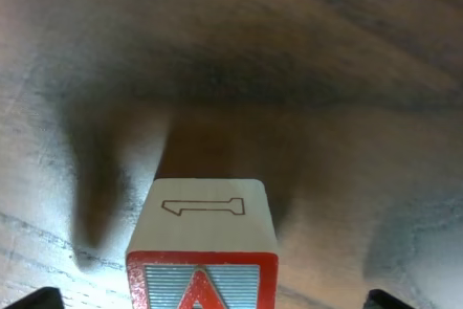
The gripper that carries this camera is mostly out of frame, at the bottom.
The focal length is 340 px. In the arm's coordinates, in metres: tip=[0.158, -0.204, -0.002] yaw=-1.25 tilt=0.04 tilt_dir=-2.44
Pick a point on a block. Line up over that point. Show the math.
Block: pixel (202, 255)
Where the gripper would land: (205, 276)
Offset right in the image ≈ -0.001 m
Offset up in the image ≈ 0.033 m
Image right, in the arm's axes = (cos(yaw), sin(yaw)) = (cos(-1.25), sin(-1.25)) = (0.315, -0.949)
Image up, in the arm's axes = (-sin(yaw), cos(yaw)) = (0.949, 0.315)
Move = offset right × image right + offset up × image up = -0.001 × (0.315, -0.949) + 0.033 × (0.949, 0.315) = (0.031, 0.011) m
Goal = tip + move = (0.158, -0.204) + (0.031, 0.011) = (0.189, -0.193) m
Length of the move = √(0.031² + 0.011²) = 0.033 m
Lined up before moving (within 0.02 m)? 0.033 ≥ 0.02, so no
